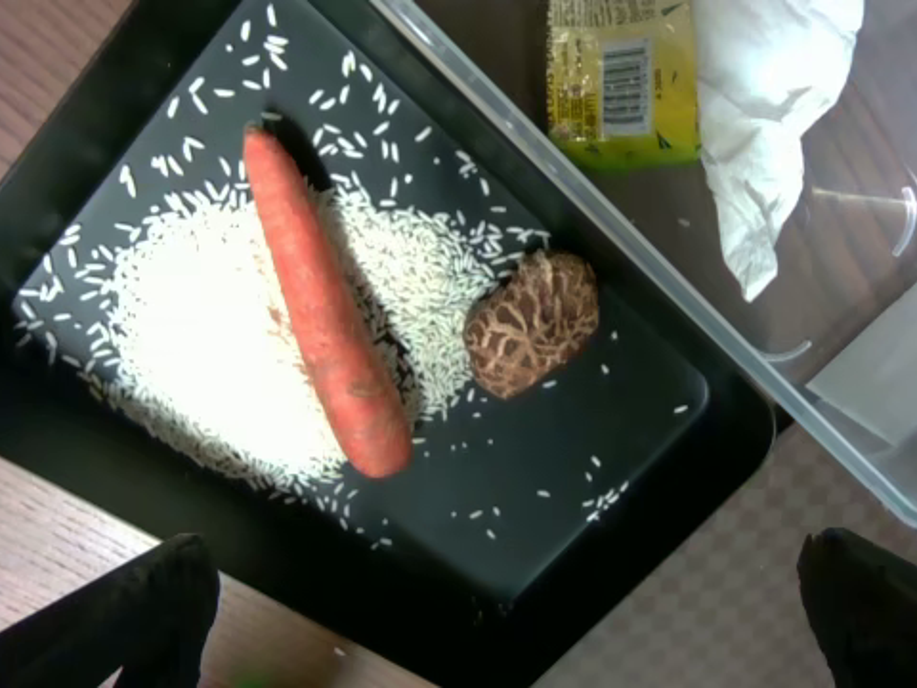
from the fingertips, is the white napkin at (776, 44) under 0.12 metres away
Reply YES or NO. NO
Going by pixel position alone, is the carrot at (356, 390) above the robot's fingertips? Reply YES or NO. YES
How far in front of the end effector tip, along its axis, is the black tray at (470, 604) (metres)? ~0.150 metres
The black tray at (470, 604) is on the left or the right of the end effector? left
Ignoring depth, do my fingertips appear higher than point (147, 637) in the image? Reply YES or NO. YES
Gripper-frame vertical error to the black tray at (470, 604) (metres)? 0.180 metres down
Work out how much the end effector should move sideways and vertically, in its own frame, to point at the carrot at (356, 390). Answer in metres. 0.056 metres left / 0.044 metres down
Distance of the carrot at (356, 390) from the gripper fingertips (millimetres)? ~146 millimetres
